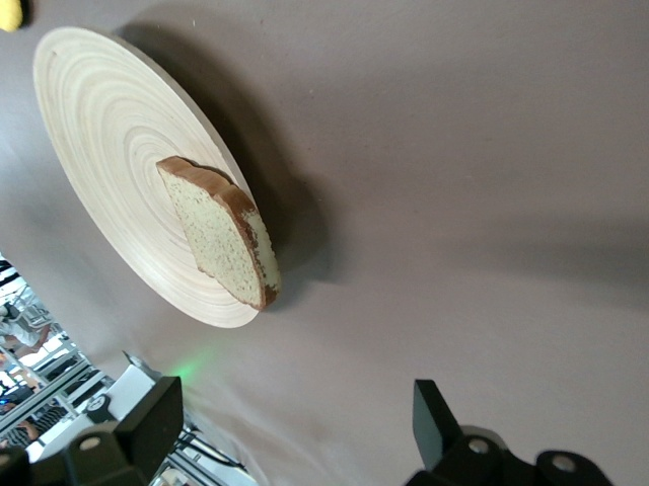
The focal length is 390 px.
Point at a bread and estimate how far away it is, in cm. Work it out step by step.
Location: (226, 233)
Edges: (198, 167), (256, 308)
Size in the image = √((256 − 198)² + (308 − 167)²) = 152 px
Physical size ≈ 11.4 cm
Depth = focal length × physical size / size in the image = 390 × 11.4 / 152 = 29.2 cm
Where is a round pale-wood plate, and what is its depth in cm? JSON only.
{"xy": [118, 115], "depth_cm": 34.8}
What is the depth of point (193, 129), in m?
0.284
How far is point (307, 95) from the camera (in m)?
0.247
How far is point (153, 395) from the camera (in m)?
0.131
